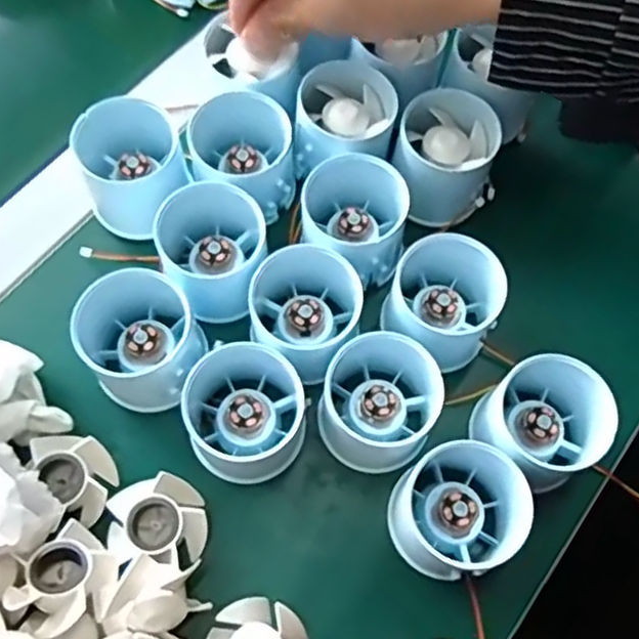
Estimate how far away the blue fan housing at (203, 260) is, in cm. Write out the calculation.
Opposite edges: (210, 181), (210, 323)
Physical span ≈ 7.1 cm
Apparent span = 323 − 181 = 142 px
Focal length ≈ 700 px
Distance = focal length × physical span ÷ apparent span = 700 × 7.1 ÷ 142 = 35.0 cm
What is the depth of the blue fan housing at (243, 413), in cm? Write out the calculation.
Opposite edges: (243, 341), (243, 485)
Physical span ≈ 6.8 cm
Apparent span = 485 − 341 = 144 px
Distance = focal length × physical span ÷ apparent span = 700 × 6.8 ÷ 144 = 33.1 cm
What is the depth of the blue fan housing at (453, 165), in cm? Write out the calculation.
Opposite edges: (446, 88), (446, 227)
Physical span ≈ 7.5 cm
Apparent span = 227 − 88 = 139 px
Distance = focal length × physical span ÷ apparent span = 700 × 7.5 ÷ 139 = 37.8 cm
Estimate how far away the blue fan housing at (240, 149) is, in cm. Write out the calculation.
Opposite edges: (268, 96), (268, 225)
Physical span ≈ 6.8 cm
Apparent span = 225 − 96 = 129 px
Distance = focal length × physical span ÷ apparent span = 700 × 6.8 ÷ 129 = 36.9 cm
